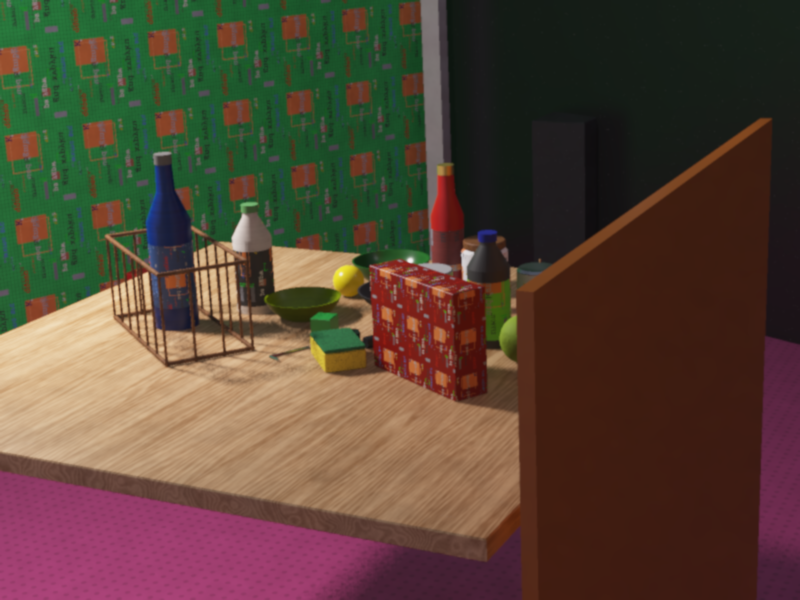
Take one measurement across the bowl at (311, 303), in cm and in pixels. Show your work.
Physical size ≈ 12.0 cm
Endpoints: (269, 307), (338, 301)
Apparent size = √((338 − 269)² + (307 − 301)²) = 69 px
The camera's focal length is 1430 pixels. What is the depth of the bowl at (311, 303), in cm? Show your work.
Distance = focal length × physical size / apparent size = 1430 × 12.0 / 69 = 248.7 cm
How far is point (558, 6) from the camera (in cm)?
520.6
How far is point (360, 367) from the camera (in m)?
2.216
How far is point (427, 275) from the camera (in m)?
2.114
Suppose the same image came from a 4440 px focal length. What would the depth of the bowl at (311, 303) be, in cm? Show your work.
Distance = focal length × physical size / apparent size = 4440 × 12.0 / 69 = 772.2 cm
